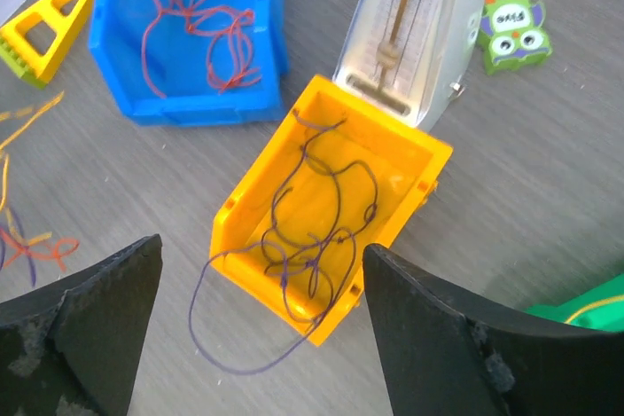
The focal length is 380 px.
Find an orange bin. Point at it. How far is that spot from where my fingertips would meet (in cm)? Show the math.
Where the fingertips would meet: pixel (260, 248), depth: about 14.9 cm
Orange bin: pixel (405, 156), depth: about 31.2 cm
Forward = object depth - fingertip depth = 31.2 - 14.9 = 16.3 cm
Right of the fingertips: about 11.5 cm
Down from the fingertips: about -5.6 cm
Straight-line distance = sqrt(forward^2 + right^2 + down^2) = sqrt(16.3^2 + 11.5^2 + (-5.6)^2) = 20.7 cm
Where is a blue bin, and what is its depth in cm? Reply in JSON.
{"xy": [196, 105], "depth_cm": 34.7}
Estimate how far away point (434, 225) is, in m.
0.34
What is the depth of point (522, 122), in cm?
34.0
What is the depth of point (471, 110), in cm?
35.0
